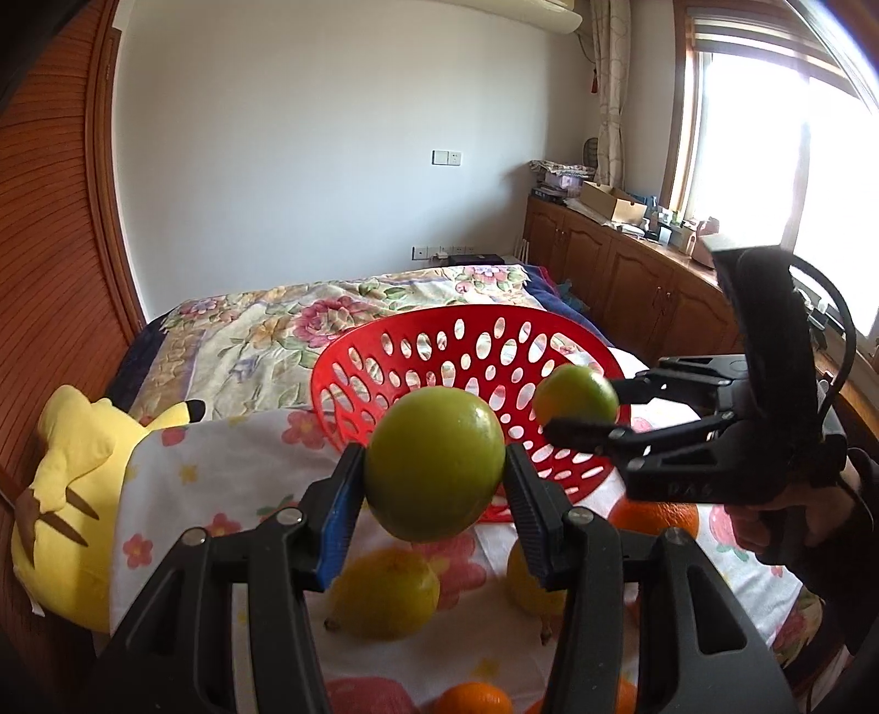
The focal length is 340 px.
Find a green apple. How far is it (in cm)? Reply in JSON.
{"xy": [434, 462], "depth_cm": 9.5}
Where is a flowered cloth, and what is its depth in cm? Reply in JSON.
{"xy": [231, 456], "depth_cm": 27.3}
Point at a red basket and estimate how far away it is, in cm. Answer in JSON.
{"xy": [440, 341], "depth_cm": 34.8}
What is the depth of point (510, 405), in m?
0.34
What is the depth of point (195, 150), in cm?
114.3
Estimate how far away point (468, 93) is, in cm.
144.5
